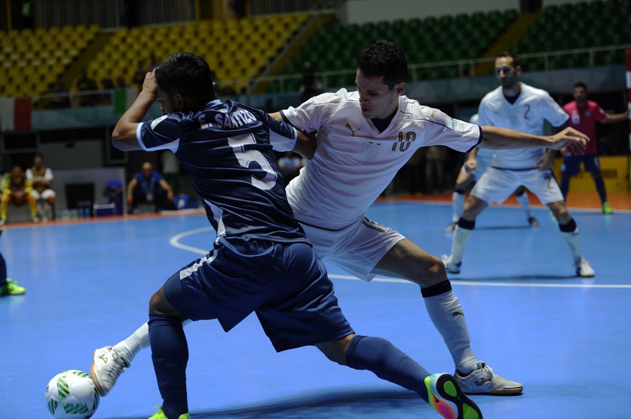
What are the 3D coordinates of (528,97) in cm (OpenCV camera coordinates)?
(201, -106, 683)

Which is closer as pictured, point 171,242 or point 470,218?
point 470,218

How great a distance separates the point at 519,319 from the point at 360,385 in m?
1.73

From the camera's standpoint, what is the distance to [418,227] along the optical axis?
11219 mm

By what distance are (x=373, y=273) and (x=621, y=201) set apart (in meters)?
11.3

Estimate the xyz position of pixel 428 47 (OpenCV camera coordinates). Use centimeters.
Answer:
(317, -456, 2033)

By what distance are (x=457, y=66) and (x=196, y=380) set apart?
16765 millimetres

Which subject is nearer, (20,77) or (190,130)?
(190,130)

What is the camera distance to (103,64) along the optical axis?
77.6 feet

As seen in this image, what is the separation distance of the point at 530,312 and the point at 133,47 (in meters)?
21.3

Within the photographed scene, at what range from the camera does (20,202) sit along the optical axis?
17391 millimetres

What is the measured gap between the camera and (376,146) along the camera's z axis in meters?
3.57

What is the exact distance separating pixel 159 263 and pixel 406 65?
5908mm

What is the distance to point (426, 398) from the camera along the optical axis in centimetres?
281

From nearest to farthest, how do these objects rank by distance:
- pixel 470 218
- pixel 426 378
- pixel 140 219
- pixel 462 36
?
1. pixel 426 378
2. pixel 470 218
3. pixel 140 219
4. pixel 462 36

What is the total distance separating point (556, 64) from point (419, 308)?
1418 cm

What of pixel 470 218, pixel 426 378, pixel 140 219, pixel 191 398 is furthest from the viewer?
pixel 140 219

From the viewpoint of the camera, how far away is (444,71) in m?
19.2

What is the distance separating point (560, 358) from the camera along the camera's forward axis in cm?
398

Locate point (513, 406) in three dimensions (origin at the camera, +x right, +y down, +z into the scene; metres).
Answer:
(0.90, 0.89, 3.27)

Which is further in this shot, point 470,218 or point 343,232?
point 470,218

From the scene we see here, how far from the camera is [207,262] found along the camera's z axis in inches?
114

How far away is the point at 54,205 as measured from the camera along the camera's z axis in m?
18.0
